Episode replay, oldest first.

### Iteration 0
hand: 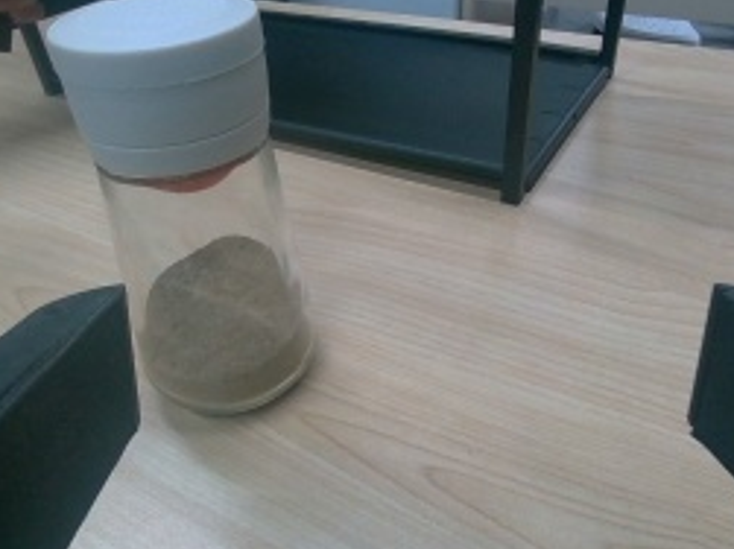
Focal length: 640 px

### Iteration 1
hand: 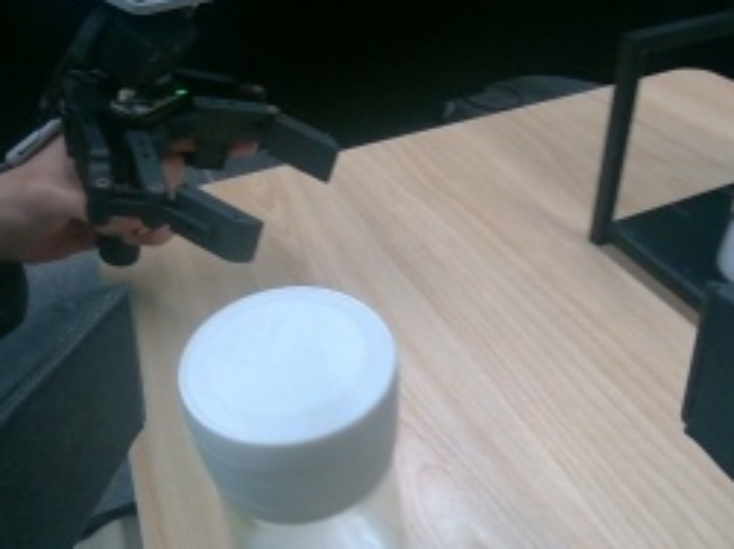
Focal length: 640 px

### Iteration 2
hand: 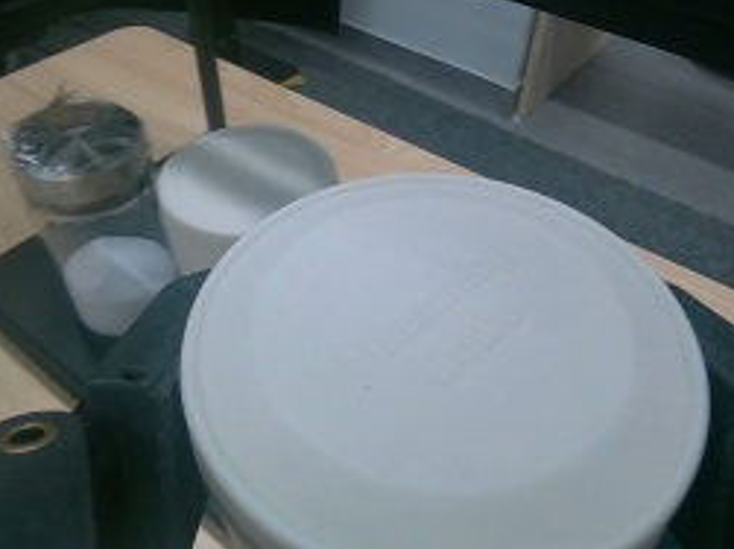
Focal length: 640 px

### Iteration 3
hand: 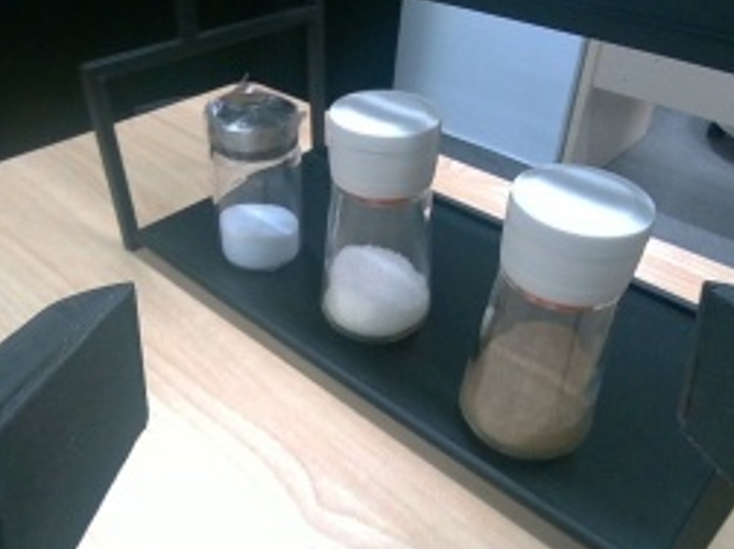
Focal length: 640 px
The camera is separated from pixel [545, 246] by 253mm.
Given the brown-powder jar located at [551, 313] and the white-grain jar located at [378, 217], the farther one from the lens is the white-grain jar.
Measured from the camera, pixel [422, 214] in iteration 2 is 89mm away.
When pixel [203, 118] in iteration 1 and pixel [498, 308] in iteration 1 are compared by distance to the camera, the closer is pixel [203, 118] in iteration 1.
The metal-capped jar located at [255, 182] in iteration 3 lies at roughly 411mm from the camera.
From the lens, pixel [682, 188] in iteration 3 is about 1938mm away.
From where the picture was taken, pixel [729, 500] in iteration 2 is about 74mm away.
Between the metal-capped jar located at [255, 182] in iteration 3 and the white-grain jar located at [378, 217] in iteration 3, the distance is 111mm.
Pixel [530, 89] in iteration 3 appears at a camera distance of 1787mm.
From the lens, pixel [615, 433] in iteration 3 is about 353mm away.
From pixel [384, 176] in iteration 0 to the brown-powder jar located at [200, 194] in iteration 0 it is 235mm.
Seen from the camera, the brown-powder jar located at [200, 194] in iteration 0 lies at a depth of 211mm.
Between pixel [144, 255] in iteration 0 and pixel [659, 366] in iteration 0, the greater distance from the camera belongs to pixel [659, 366] in iteration 0.
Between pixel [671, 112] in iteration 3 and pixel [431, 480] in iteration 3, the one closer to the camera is pixel [431, 480] in iteration 3.
